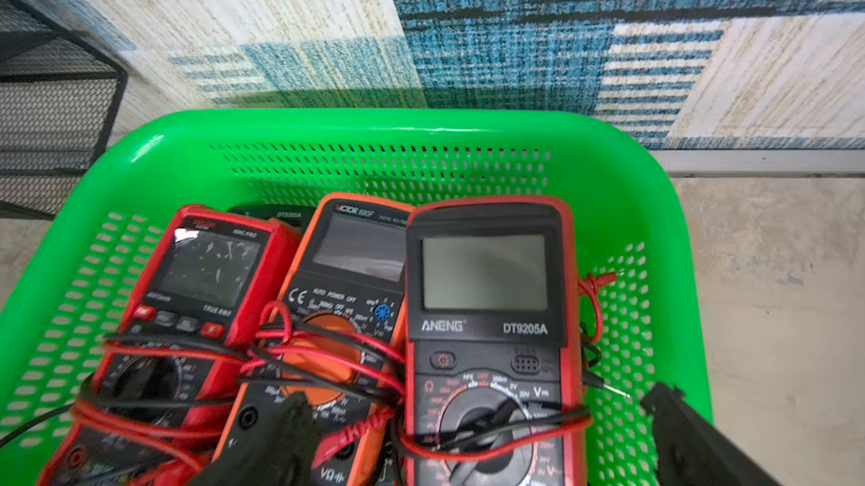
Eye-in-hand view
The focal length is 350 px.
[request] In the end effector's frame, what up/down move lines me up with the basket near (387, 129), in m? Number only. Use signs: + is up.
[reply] 0.034
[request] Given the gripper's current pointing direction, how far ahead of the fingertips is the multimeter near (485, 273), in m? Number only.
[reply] 0.081
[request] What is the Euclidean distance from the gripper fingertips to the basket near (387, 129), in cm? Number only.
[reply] 17.5
